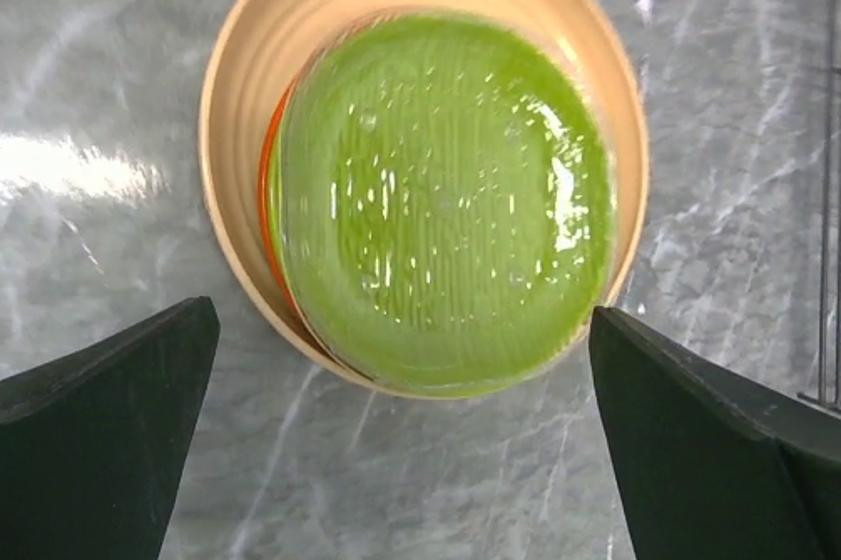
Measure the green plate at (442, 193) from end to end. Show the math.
Actual size ≈ 14.8 cm
Edges: (442, 14), (442, 395)
Size in pixels = 395 - 14 = 381 px
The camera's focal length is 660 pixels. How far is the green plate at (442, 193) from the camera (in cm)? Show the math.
Depth = focal length × actual size / size in pixels = 660 × 14.8 / 381 = 25.6 cm
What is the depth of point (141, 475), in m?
0.113
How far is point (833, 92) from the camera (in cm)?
40.8
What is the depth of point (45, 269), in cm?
22.9
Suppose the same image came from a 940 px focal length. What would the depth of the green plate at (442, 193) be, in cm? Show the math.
Depth = focal length × actual size / size in pixels = 940 × 14.8 / 381 = 36.5 cm
